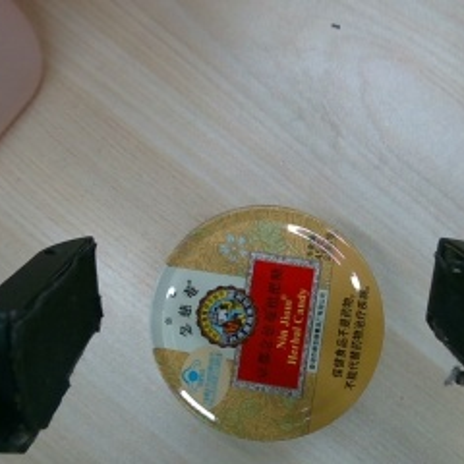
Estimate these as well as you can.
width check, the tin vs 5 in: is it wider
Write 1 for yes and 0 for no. 0
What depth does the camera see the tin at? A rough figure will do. 5 in.
